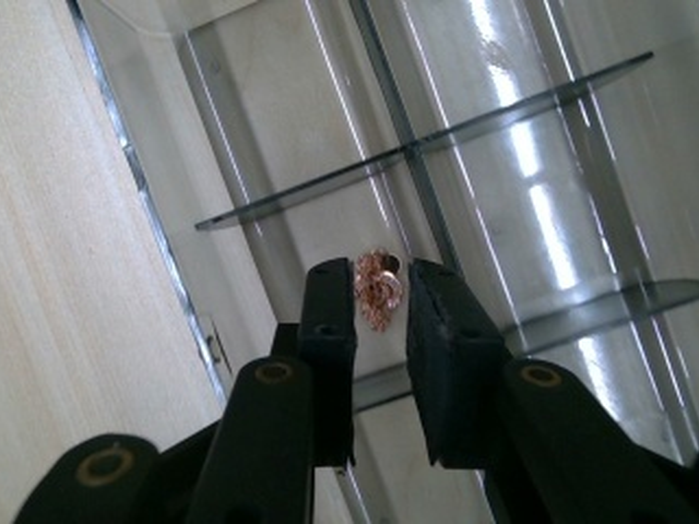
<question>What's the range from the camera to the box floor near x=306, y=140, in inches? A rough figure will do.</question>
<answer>6 in</answer>
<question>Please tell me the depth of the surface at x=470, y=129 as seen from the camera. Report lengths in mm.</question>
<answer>141 mm</answer>
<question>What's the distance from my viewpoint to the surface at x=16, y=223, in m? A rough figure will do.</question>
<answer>0.15 m</answer>
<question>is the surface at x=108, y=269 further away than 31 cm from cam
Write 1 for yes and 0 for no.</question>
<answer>0</answer>
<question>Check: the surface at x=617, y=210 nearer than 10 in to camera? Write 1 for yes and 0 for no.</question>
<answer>1</answer>
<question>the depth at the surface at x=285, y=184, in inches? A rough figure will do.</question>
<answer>6 in</answer>
